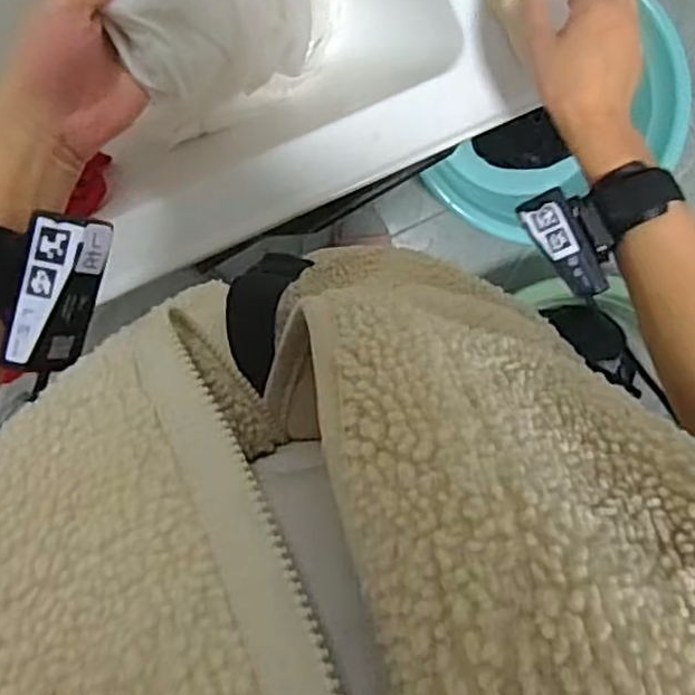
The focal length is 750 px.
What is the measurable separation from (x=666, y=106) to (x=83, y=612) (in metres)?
1.225

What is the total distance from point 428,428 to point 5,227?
230 millimetres

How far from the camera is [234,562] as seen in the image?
219 mm

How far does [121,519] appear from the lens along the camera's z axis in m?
0.236

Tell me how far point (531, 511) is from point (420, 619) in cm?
3.9

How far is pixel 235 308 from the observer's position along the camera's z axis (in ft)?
1.315

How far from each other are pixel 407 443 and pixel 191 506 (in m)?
0.064

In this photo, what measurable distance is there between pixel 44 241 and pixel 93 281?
0.089 ft

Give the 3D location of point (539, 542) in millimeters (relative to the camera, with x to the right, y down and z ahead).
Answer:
(47, 43, 201)

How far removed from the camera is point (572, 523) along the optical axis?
209 mm

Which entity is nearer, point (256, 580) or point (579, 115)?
point (256, 580)

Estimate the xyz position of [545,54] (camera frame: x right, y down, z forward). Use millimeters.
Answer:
(130, -191, 453)

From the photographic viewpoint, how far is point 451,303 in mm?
440

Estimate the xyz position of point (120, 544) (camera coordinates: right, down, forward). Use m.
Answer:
(-0.063, 0.050, 0.233)

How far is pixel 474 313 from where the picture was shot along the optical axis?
1.431ft

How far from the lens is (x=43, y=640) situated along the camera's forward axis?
0.226 meters

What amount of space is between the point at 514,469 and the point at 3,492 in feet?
0.514

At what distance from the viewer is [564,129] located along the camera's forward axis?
1.488 feet

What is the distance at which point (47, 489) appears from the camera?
0.254m
